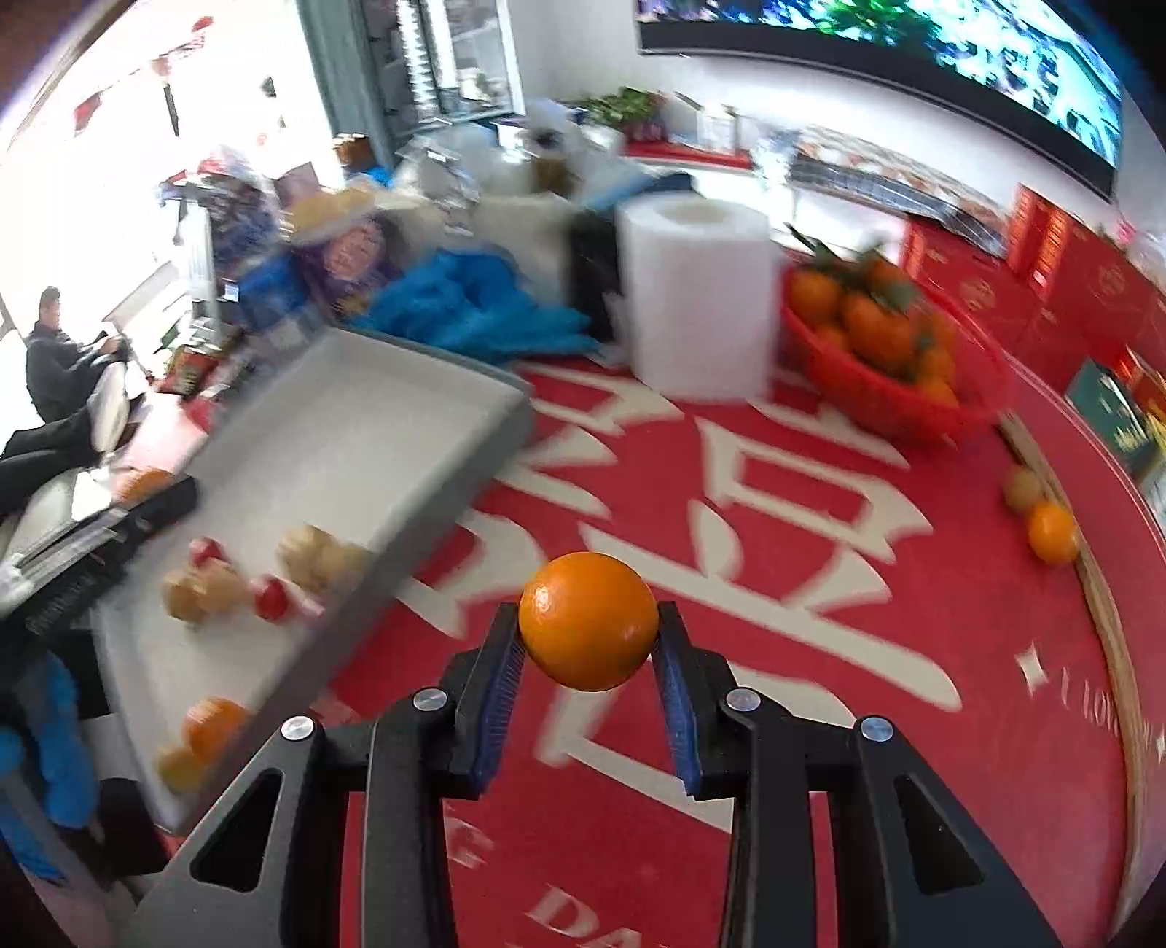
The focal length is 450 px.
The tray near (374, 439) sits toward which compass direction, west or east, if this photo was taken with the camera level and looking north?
west
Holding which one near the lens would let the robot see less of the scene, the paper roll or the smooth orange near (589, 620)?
the paper roll
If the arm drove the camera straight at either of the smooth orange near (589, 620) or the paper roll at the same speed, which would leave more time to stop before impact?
the paper roll
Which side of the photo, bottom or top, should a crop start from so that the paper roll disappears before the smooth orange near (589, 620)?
top
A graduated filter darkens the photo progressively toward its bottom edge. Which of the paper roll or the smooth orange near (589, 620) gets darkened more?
the smooth orange
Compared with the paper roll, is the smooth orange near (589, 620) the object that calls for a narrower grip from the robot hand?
yes
